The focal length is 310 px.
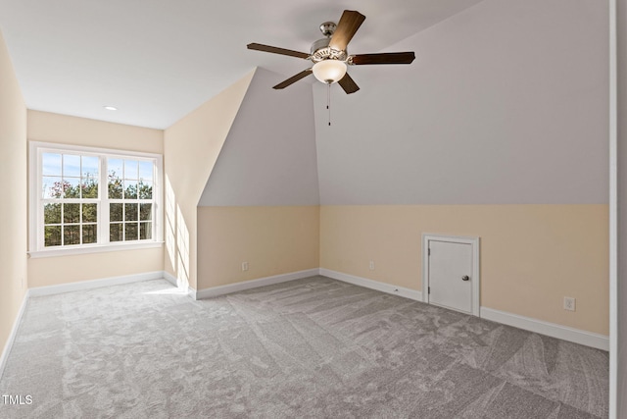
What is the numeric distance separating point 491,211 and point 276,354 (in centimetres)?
269

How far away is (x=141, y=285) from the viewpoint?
4.91 metres

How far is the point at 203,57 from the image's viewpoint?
292 cm

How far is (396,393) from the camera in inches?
83.7

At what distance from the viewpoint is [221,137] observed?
3750 mm

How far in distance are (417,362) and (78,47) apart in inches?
154

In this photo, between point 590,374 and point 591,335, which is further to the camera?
point 591,335

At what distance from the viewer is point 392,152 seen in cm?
371

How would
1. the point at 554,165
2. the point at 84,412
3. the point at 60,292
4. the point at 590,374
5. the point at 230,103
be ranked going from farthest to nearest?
the point at 60,292 → the point at 230,103 → the point at 554,165 → the point at 590,374 → the point at 84,412

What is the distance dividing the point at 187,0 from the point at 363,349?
3019 millimetres

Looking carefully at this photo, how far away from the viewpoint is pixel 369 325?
10.7 ft

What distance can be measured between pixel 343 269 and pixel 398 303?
1341 mm

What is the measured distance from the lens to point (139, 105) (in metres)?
4.13

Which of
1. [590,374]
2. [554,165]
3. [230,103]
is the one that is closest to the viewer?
[590,374]

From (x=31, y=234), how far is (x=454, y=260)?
5606mm

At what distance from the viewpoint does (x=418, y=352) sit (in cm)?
268

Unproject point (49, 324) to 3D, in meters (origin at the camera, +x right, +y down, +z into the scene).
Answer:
(-2.82, 1.22, 3.34)

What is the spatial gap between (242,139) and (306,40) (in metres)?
1.53

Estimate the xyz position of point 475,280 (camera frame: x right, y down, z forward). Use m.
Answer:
(1.85, 0.80, 3.56)

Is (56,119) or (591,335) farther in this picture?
(56,119)

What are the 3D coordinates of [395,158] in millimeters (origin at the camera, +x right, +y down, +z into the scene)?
(982, -612, 3748)

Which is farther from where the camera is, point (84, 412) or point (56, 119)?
point (56, 119)

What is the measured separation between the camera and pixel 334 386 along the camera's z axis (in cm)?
221
